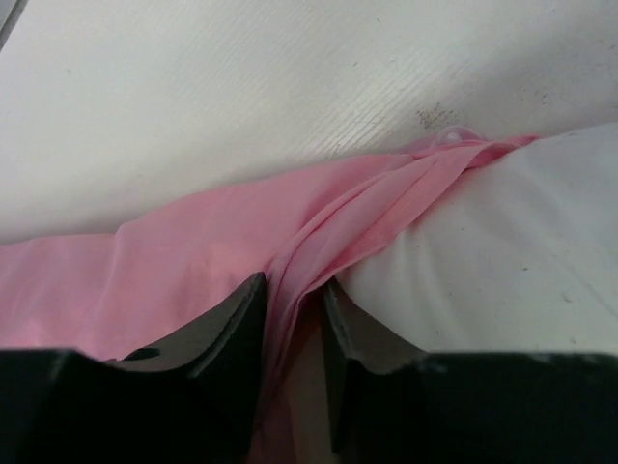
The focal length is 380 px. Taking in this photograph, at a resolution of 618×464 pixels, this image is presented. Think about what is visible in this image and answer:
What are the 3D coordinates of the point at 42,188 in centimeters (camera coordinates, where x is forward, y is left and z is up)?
(31.8, 22.4, 4.1)

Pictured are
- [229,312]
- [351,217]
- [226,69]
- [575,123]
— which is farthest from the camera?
[226,69]

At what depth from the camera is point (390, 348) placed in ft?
0.254

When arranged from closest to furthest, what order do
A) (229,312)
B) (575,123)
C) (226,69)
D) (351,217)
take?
(229,312), (351,217), (575,123), (226,69)

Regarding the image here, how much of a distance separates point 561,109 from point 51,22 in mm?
346

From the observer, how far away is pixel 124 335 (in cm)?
20.0

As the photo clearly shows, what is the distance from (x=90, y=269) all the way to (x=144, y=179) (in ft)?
0.262

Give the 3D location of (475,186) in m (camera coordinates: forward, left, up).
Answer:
(0.182, -0.081, 0.024)

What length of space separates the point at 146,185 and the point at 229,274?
5.84 inches

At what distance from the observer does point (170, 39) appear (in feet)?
0.836

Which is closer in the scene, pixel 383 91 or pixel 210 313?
pixel 210 313

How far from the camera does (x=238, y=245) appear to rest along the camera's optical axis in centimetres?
18.7

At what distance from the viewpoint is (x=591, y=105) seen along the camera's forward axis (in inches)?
7.96

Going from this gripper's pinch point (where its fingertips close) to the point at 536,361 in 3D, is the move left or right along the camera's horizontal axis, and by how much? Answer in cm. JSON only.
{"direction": "right", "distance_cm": 2.5}

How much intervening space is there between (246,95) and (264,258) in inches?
5.08

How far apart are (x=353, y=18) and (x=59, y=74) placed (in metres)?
0.225

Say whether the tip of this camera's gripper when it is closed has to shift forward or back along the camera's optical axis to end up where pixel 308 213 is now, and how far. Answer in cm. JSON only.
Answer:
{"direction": "forward", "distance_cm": 2.6}

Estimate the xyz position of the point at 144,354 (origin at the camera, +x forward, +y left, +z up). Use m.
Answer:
(0.073, 0.032, -0.023)

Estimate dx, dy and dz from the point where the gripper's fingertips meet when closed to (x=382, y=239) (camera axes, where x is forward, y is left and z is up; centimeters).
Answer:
(2.5, -4.0, 1.6)

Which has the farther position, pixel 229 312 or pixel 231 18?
pixel 231 18

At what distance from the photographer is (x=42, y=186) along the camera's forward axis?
317mm

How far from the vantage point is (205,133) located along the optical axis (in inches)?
10.46

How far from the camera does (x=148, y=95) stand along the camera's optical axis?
270 mm

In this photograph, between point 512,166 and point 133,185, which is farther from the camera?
point 133,185

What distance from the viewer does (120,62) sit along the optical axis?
26.9 centimetres

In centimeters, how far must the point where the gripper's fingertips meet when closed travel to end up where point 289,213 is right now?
4.2

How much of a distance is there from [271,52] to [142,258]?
15.0cm
